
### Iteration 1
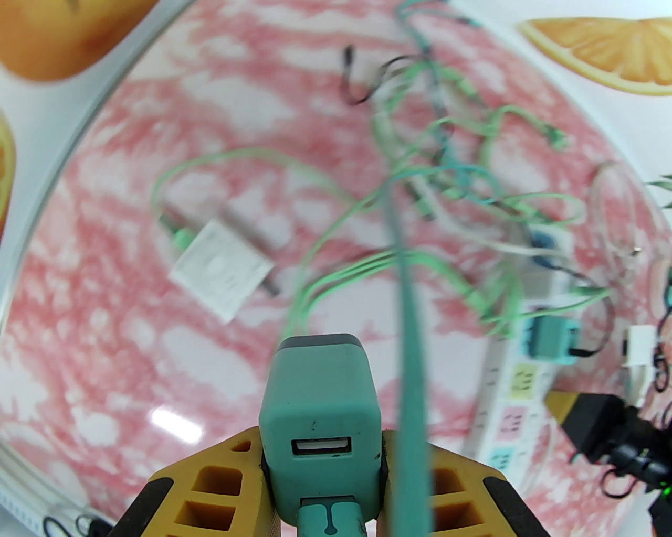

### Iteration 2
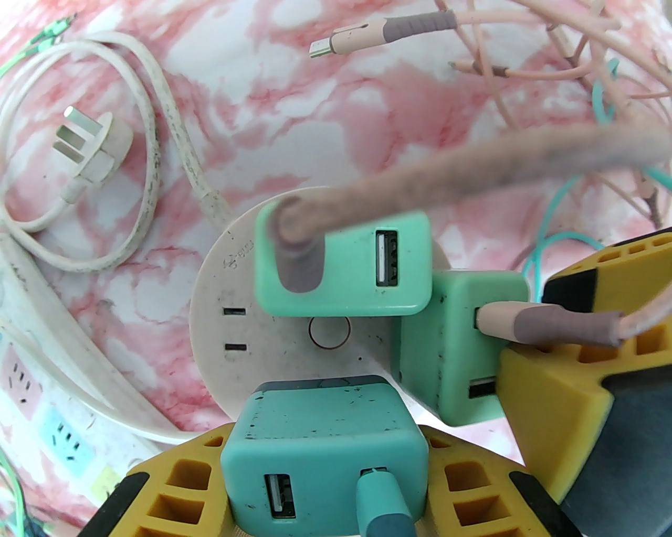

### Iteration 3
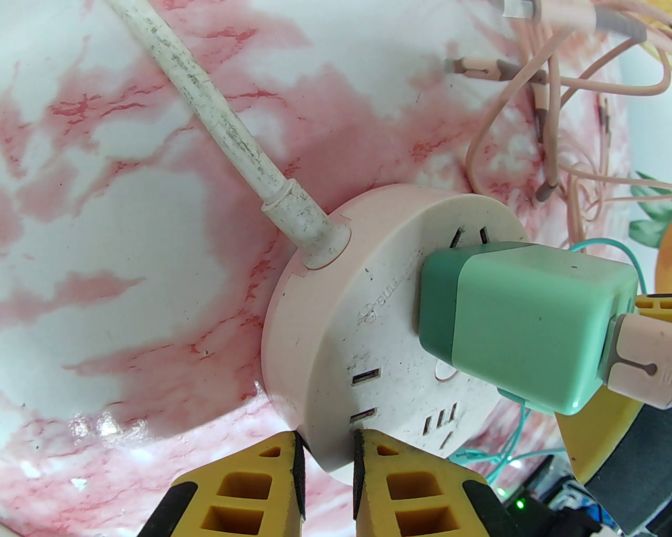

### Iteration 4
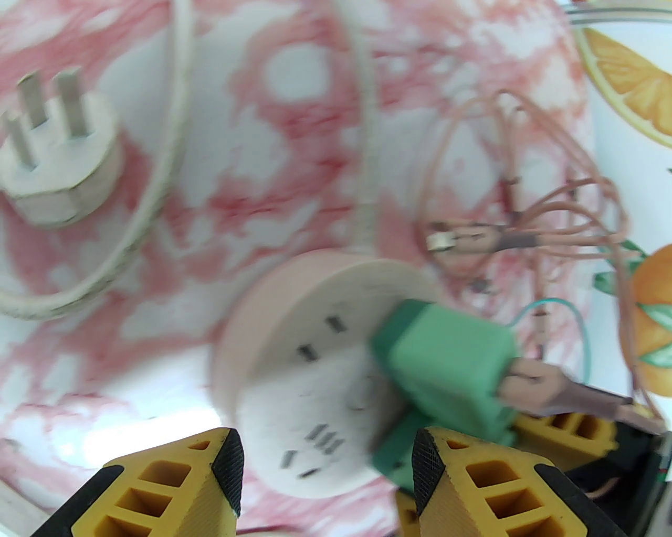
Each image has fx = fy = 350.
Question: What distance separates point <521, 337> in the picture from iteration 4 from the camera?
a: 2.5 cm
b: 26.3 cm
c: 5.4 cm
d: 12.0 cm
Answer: b

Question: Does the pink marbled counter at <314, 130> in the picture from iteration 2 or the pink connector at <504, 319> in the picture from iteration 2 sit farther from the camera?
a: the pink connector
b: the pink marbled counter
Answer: b

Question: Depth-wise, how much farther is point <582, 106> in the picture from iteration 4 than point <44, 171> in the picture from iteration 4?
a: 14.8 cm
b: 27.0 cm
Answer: b

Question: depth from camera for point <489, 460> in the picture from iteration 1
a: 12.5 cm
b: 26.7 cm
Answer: b

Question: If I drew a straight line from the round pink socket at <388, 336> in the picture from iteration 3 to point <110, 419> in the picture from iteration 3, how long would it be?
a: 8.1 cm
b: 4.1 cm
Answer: a

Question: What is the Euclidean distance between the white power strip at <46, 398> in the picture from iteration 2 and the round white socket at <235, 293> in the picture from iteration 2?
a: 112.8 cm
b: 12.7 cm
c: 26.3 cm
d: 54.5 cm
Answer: b

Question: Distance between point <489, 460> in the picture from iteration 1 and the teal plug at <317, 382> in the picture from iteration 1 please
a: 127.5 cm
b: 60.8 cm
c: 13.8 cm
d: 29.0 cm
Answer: d

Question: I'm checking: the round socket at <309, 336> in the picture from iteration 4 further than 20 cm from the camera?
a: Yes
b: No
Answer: b

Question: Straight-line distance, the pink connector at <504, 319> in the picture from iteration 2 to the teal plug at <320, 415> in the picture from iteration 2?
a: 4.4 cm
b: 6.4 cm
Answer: a

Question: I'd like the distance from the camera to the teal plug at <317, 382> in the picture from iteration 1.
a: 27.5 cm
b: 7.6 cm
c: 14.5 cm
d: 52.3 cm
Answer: b

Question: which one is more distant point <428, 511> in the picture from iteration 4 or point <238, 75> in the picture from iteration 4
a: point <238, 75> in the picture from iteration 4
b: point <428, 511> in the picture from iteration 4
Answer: a

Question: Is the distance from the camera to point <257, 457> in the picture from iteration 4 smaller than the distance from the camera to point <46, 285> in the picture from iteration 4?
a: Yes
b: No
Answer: b

